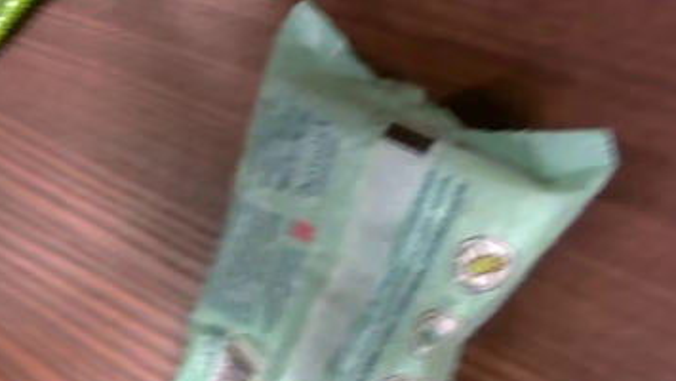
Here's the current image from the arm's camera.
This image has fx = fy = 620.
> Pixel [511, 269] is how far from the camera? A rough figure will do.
13 centimetres
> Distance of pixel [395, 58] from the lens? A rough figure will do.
16 centimetres
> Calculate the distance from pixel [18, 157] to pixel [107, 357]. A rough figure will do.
8 centimetres
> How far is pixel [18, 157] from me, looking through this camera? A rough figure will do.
22 centimetres
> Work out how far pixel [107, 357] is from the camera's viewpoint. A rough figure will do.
22 centimetres
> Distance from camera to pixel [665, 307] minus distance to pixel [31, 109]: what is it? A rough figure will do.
-6 centimetres
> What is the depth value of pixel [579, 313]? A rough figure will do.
16 centimetres
